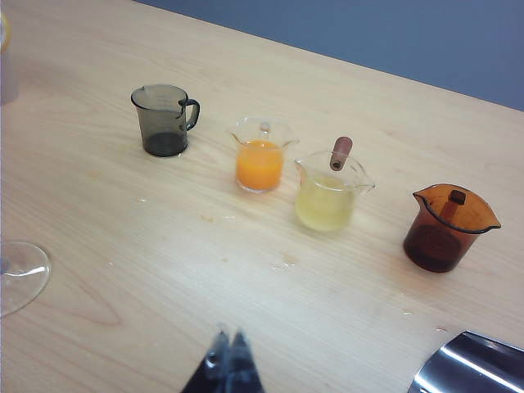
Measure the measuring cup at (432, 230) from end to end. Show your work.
True size ~ 8.0 cm
Edge pixels: (407, 253), (475, 194)
Size in the image = sqrt((475 - 407)**2 + (253 - 194)**2) = 90 px
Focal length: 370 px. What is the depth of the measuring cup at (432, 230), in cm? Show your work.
Depth = focal length * true size / size in the image = 370 * 8.0 / 90 = 32.9 cm
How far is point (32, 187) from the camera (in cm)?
37.0
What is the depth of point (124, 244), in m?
0.33
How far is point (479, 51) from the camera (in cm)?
57.8
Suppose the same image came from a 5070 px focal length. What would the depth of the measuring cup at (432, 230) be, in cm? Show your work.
Depth = focal length * true size / size in the image = 5070 * 8.0 / 90 = 450.7 cm
